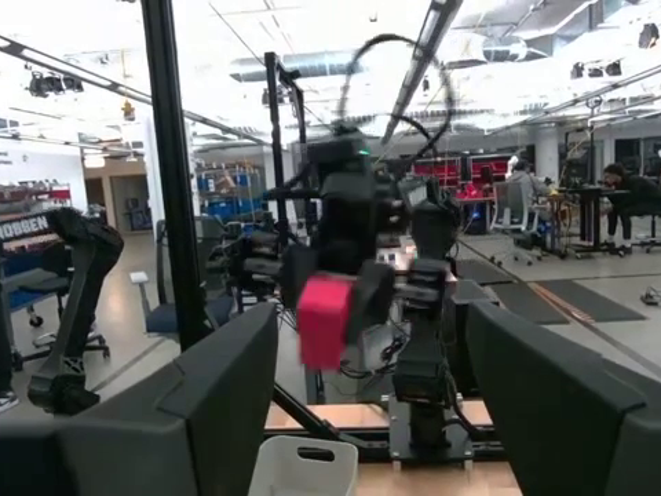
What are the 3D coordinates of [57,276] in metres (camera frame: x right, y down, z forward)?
(-2.100, 0.216, 3.399)

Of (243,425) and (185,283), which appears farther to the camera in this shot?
(185,283)

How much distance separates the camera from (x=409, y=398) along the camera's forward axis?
0.685m

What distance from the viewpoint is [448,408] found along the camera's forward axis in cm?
68.9

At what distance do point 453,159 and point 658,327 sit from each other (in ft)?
9.436

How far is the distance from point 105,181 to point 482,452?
5256 millimetres

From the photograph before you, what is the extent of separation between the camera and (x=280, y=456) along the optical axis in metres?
0.624

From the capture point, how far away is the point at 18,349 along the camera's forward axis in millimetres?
3436

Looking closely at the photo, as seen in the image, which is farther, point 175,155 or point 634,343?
point 634,343

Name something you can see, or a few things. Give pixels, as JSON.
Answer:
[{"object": "table", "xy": [492, 478]}]

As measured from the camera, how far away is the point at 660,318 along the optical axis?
11.336ft

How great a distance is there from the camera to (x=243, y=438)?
0.074 meters

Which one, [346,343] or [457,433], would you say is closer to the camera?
[346,343]

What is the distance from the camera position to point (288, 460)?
2.045 feet

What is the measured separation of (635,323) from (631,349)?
0.597 m

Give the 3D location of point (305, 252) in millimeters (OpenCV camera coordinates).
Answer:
(-23, 4, 403)

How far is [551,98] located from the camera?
204.64 inches

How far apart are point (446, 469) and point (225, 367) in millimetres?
689
